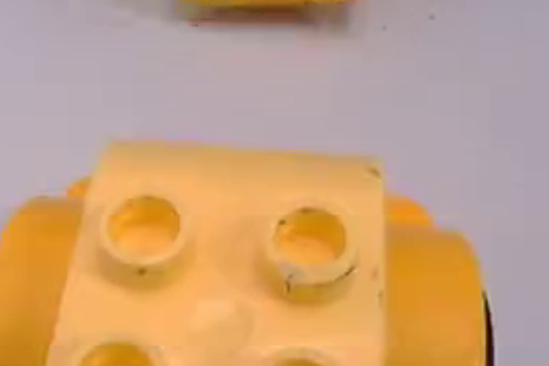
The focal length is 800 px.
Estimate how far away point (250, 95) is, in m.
0.145
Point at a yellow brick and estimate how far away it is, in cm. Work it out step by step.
Location: (219, 346)
Edges: (62, 302), (383, 333)
Apparent size = sqrt((383 - 62)^2 + (333 - 302)^2) = 322 px
Real size: about 3.0 cm
Distance from the camera = focal length * real size / apparent size = 800 * 3.0 / 322 = 7.5 cm
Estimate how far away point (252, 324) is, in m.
0.075
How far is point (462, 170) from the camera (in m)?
0.136
